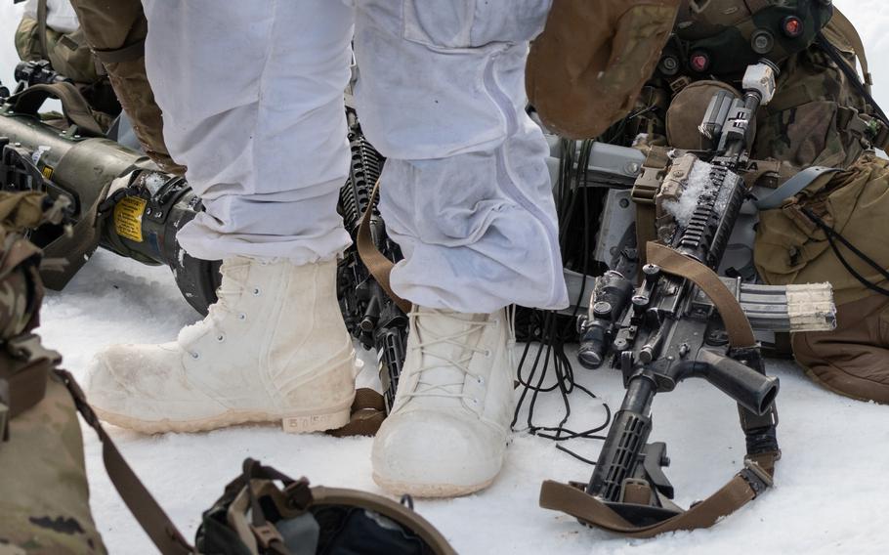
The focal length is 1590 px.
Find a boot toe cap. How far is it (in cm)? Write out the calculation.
Position in the image: (436, 453)
Endpoints: (372, 454), (503, 453)
Size in the image = sqrt((503 - 372)^2 + (454 - 453)^2) = 131 px
Physical size: about 14.8 cm
Distance from the camera = focal length * physical size / size in the image = 1590 * 14.8 / 131 = 179.6 cm
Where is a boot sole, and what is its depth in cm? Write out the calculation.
Position in the image: (237, 419)
Endpoints: (99, 417), (349, 417)
Size in the image = 349 - 99 = 250 px
Physical size: about 30.7 cm
Distance from the camera = focal length * physical size / size in the image = 1590 * 30.7 / 250 = 195.3 cm
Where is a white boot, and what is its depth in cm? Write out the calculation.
Position in the image: (238, 359)
Endpoints: (92, 404), (344, 327)
Size in the image = sqrt((344 - 92)^2 + (404 - 327)^2) = 264 px
Physical size: about 32.0 cm
Distance from the camera = focal length * physical size / size in the image = 1590 * 32.0 / 264 = 192.7 cm
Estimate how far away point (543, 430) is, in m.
2.01
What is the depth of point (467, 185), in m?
1.79
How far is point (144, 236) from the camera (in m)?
2.37
